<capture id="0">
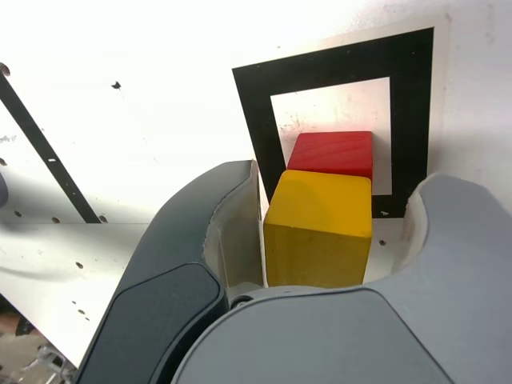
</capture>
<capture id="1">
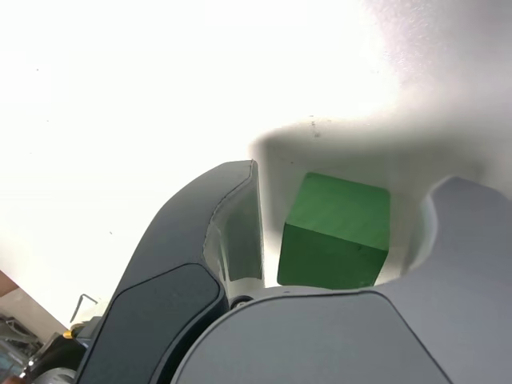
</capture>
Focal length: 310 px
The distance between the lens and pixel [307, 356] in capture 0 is 5.1 cm.
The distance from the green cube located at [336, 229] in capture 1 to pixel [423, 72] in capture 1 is 6.5 cm.
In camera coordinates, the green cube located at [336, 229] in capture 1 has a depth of 12.2 cm.
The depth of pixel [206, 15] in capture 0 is 15.9 cm.
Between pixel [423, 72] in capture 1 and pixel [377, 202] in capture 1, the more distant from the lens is pixel [377, 202] in capture 1.
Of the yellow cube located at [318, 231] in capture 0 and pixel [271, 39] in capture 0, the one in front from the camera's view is the yellow cube located at [318, 231] in capture 0.
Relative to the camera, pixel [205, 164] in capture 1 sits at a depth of 17.2 cm.
